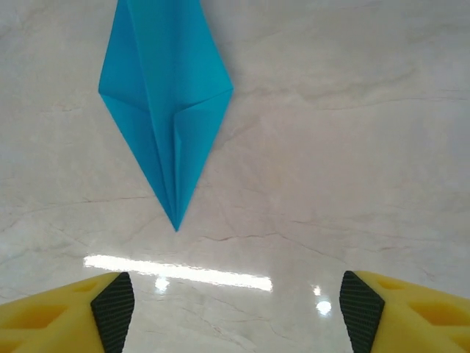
Operator: Where does the paper plane at (165, 110) sit laterally compared with the fingertips in centimetres?
Robot: 5.3 centimeters to the left
Operator: how far till the fingertips are even with the paper plane at (165, 110)
In centimetres, please.
Robot: 15.3 centimeters
Operator: The paper plane at (165, 110): does the gripper go up or down in its camera picture to point straight at it?
Robot: up
